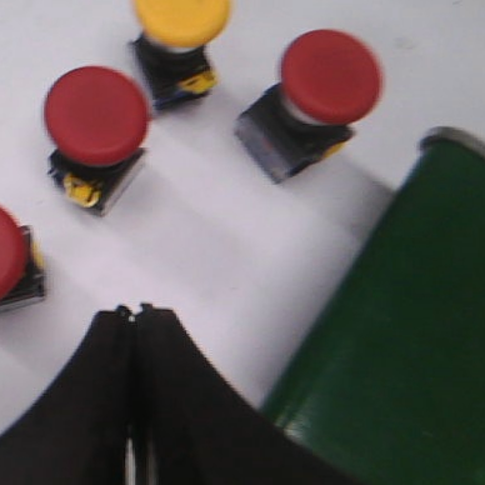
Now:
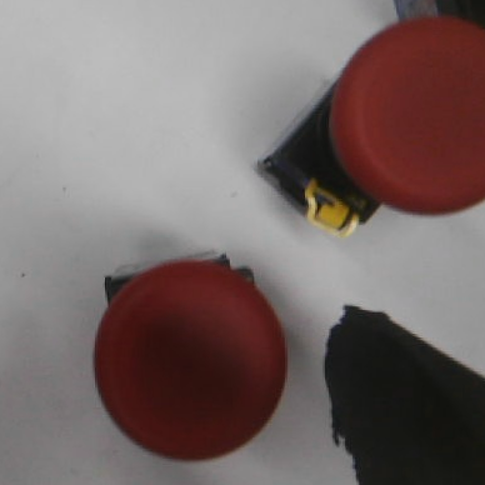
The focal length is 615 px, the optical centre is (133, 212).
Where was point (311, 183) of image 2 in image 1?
[67, 175]
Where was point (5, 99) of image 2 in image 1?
out of view
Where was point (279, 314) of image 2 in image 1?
[73, 279]
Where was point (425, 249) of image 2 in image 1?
[168, 228]
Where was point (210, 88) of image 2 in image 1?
[19, 133]
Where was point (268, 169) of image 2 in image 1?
[51, 177]
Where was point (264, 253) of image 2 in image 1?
[60, 238]
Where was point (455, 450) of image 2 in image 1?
on the gripper
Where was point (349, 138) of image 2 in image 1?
[53, 124]
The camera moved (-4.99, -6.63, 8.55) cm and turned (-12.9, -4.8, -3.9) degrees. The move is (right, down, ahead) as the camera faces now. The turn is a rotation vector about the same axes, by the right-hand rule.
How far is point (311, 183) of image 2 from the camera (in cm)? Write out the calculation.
Same point in image 1: (67, 175)
Lens distortion: small
With the camera's turn undone = (67, 175) rotated by (12.9, 4.8, 3.9) degrees = (125, 29)
Shift in x = 125 - 311 = -186 px
Pixels from centre = 125 - 133 = -8 px
Depth = (focal length * move right - pixels from centre * move ahead) / shift = (615 * (-4.99) - (-8) * 8.55) / (-186) = (-3068.85 - (-68.4)) / (-186) = -3000.45 / (-186) = 16.1 cm
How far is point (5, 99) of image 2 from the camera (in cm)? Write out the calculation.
Same point in image 1: out of view, so can't triangulate
Estimated depth ~ 19.8 cm
